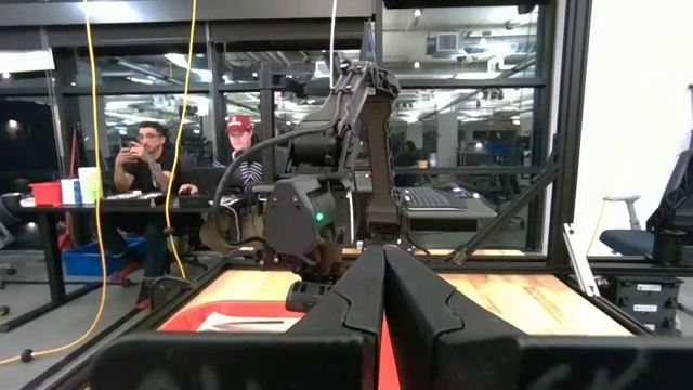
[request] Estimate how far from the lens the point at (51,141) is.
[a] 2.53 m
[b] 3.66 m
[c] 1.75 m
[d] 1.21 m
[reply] b
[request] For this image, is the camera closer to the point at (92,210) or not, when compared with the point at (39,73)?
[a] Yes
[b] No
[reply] a
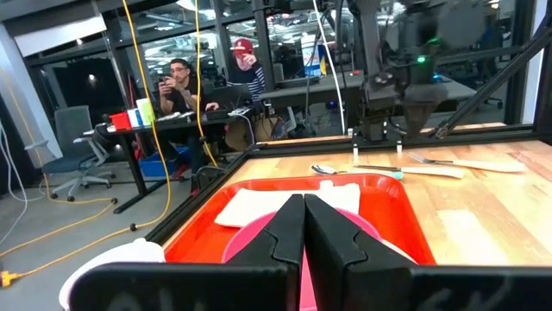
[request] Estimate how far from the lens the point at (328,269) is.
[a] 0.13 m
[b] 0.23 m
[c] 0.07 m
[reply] c
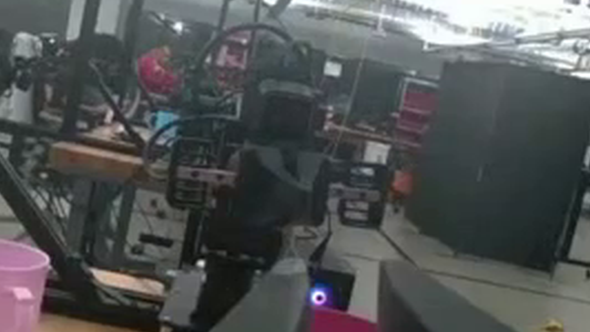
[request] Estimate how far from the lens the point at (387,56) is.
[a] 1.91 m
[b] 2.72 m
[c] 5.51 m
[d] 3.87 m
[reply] c
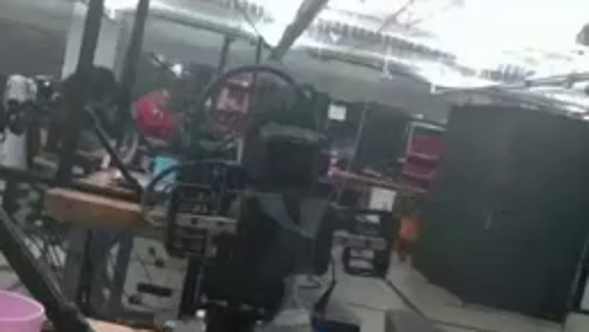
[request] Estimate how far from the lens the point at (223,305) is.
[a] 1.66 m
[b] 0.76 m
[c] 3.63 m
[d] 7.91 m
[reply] b
